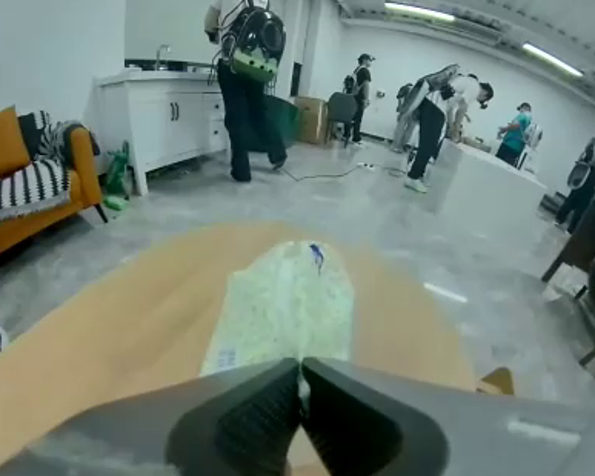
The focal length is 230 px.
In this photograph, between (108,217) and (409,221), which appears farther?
(409,221)

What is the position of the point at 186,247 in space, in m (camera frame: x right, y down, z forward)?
(-0.181, 0.016, 0.358)

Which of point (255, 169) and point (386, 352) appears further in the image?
point (255, 169)

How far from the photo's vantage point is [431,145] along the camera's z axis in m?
1.999

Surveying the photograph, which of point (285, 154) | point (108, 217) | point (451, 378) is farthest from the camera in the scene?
point (285, 154)

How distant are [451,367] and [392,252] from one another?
1.086 metres

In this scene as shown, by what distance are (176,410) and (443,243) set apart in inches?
67.43

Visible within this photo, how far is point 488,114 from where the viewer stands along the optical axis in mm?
3574

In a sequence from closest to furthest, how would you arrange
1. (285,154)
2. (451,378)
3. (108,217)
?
(451,378) → (108,217) → (285,154)

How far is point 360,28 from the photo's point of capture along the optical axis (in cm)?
385.3

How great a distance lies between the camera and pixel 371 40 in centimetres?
391.1

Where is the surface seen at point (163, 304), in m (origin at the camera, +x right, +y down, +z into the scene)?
(-0.168, 0.084, 0.262)

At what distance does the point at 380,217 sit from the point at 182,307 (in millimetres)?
1557

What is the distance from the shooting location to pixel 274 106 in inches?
84.04

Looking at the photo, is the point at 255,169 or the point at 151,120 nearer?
the point at 151,120

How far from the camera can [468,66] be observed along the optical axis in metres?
3.338

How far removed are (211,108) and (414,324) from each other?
6.623 ft

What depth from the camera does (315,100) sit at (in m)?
3.111

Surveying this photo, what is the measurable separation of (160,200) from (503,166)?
252.5 centimetres

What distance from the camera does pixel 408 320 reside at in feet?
0.953

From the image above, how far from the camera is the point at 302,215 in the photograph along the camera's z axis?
145.5 cm

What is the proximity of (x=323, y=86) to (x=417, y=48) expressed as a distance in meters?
2.103

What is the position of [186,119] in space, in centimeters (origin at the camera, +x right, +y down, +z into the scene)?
(-81.8, -89.1, 152.2)
